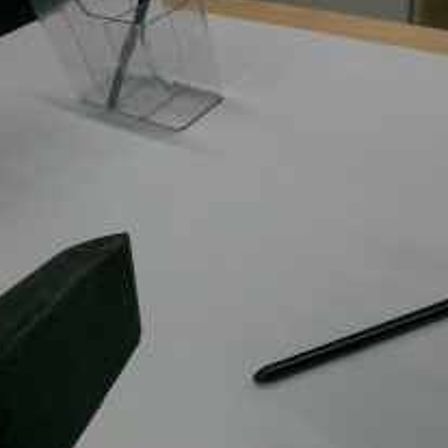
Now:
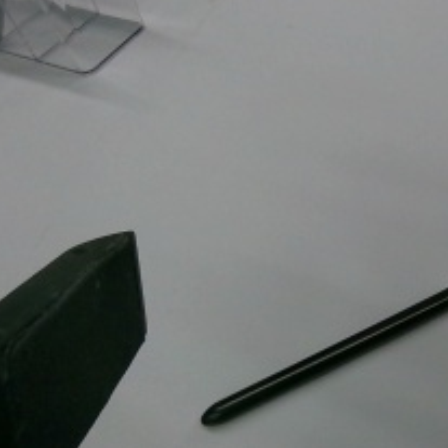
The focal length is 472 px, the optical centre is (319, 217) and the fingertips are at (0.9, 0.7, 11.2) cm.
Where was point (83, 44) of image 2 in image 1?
[177, 108]
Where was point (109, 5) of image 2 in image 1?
[198, 80]
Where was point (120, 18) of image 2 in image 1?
[206, 90]
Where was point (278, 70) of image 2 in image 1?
[325, 135]
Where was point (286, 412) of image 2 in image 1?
[318, 378]
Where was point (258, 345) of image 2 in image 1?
[299, 329]
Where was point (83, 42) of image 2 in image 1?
[177, 107]
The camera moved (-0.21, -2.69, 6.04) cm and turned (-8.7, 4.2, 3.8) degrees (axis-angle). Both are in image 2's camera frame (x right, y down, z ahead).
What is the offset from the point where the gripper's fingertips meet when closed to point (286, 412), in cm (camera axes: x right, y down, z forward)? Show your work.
Same point in image 1: (318, 378)
Lens distortion: small
Corrected for the turn = (318, 378) rotated by (8.7, -4.2, -3.8) degrees = (292, 302)
Disparity in y = 302 − 412 = -110 px
Pixels from centre = 302 − 217 = 85 px
Depth = (focal length × move down − pixels from centre × move ahead) ÷ disparity = (472 × (-2.69) − 85 × 6.04) ÷ (-110) = (-1269.68 − 513.4) ÷ (-110) = -1783.08 ÷ (-110) = 16.2 cm
Right of the camera = (x − centre x) × depth ÷ focal length = (286 − 319) × 16.2 ÷ 472 = -1.1 cm
Down from the camera = (y − centre y) × depth ÷ focal length = (412 − 217) × 16.2 ÷ 472 = 6.7 cm
From the fingertips = (right, down, depth) − fingertips = (-1.1, 6.7, 16.2) − (0.9, 0.7, 11.2) = (-2.0, 6.0, 5.0) cm
Would closing now pinch that exact spot? no
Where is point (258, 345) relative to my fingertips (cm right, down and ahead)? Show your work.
Same point in image 1: (299, 329)
Lens distortion: small
Corrected for the turn = (299, 329) rotated by (8.7, -4.2, -3.8) degrees = (270, 258)
Disparity in y = 258 − 345 = -87 px
Pixels from centre = 258 − 217 = 41 px
Depth = (focal length × move down − pixels from centre × move ahead) ÷ disparity = (472 × (-2.69) − 41 × 6.04) ÷ (-87) = (-1269.68 − 247.64) ÷ (-87) = -1517.32 ÷ (-87) = 17.4 cm
Right of the camera = (x − centre x) × depth ÷ focal length = (258 − 319) × 17.4 ÷ 472 = -2.2 cm
Down from the camera = (y − centre y) × depth ÷ focal length = (345 − 217) × 17.4 ÷ 472 = 4.7 cm
From the fingertips = (right, down, depth) − fingertips = (-2.2, 4.7, 17.4) − (0.9, 0.7, 11.2) = (-3.1, 4.0, 6.2) cm
Would closing now pinch that exact spot? no
